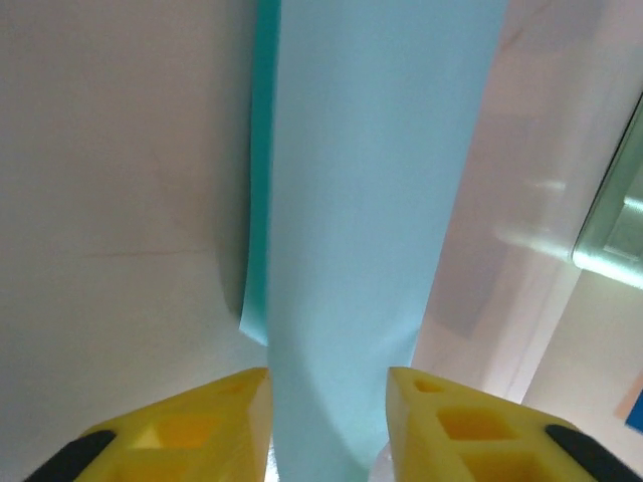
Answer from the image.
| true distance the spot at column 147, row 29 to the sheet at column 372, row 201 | 7.9 centimeters |
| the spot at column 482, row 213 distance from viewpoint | 20.4 centimeters |
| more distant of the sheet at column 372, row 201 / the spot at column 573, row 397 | the spot at column 573, row 397 |
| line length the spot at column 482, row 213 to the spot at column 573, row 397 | 58.4 centimeters |
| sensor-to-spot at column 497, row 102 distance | 17.0 centimeters |
